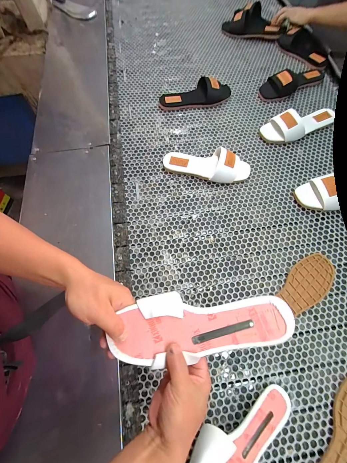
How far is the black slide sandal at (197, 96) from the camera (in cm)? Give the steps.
Endpoints: (159, 98), (231, 91)
Real size ≈ 25.5 cm
Size in the image = √((231 - 159)² + (98 - 91)²) = 72 px
Focal length ≈ 210 px
Depth = focal length · real size / size in the image = 210 · 25.5 / 72 = 74.4 cm
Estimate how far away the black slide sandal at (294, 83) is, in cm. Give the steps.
Endpoints: (260, 98), (322, 71)
Real size ≈ 24.3 cm
Size in the image = √((322 - 260)² + (98 - 71)²) = 68 px
Depth = focal length · real size / size in the image = 210 · 24.3 / 68 = 75.0 cm
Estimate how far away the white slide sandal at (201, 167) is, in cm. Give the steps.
Endpoints: (163, 165), (249, 165)
Real size ≈ 25.5 cm
Size in the image = 249 - 163 = 86 px
Depth = focal length · real size / size in the image = 210 · 25.5 / 86 = 62.3 cm
